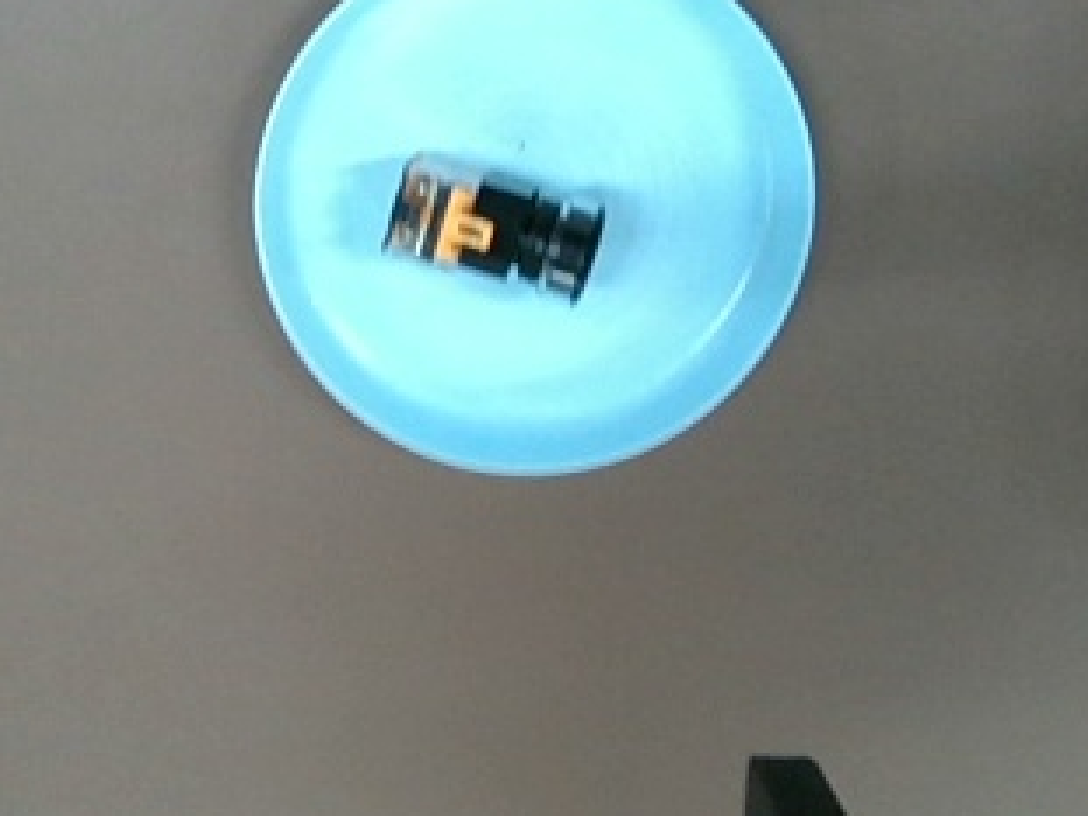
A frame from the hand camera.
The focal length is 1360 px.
**Question:** which way does the plate at (x=673, y=92) move in the image to get to the switch at (x=491, y=222), up or down?
**Answer:** Down

**Question:** Compared with the switch at (x=491, y=222), is the plate at (x=673, y=92) further right or left in the photo?
**Answer:** Right

**Question:** If the gripper fingers can only open to 0.061 metres, is the switch at (x=491, y=222) too wide to fit between them?
**Answer:** Nope

